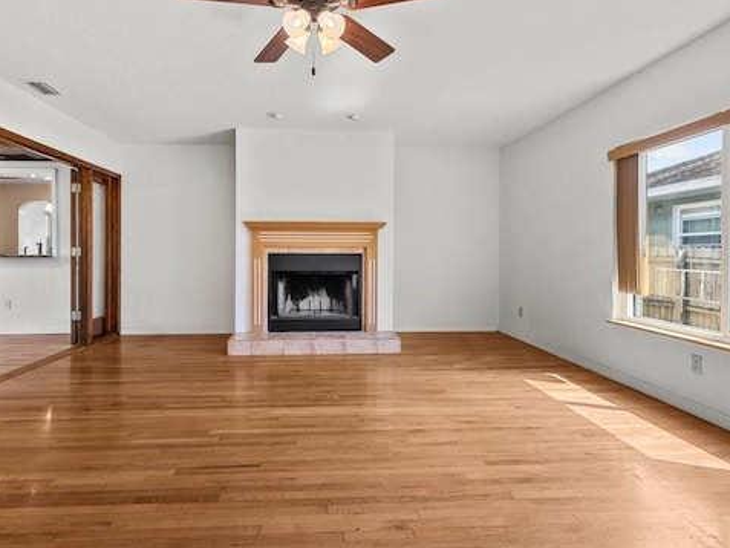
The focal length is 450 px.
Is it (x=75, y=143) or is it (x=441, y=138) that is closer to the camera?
(x=75, y=143)

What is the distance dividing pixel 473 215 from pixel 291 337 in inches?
120

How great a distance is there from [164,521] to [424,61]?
10.5 ft

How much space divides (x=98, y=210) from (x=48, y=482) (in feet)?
13.7

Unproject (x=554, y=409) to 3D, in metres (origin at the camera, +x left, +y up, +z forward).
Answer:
(-1.28, -0.92, 3.13)

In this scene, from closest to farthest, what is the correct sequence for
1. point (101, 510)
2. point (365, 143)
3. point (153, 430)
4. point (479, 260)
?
point (101, 510) → point (153, 430) → point (365, 143) → point (479, 260)

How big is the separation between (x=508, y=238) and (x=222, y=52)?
4211 mm

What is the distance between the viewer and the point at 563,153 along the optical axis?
464 cm

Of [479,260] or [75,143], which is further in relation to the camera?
[479,260]

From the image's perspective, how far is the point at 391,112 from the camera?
446 cm

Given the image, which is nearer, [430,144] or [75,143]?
[75,143]

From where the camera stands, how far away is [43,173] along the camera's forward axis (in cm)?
562

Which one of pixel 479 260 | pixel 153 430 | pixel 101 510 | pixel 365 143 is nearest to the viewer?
pixel 101 510

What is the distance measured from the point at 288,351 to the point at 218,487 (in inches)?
106

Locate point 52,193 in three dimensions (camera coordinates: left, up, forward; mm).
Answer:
(4151, 1071, 5659)

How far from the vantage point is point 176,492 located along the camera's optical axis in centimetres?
193

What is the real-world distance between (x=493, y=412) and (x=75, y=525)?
2401mm

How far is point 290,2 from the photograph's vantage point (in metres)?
2.09

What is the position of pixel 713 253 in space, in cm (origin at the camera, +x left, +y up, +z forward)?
(-230, 14, 309)

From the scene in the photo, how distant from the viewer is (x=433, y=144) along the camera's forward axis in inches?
231

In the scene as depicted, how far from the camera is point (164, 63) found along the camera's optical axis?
3.17 meters

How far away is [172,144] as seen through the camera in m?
5.60

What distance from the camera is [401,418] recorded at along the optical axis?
2897mm
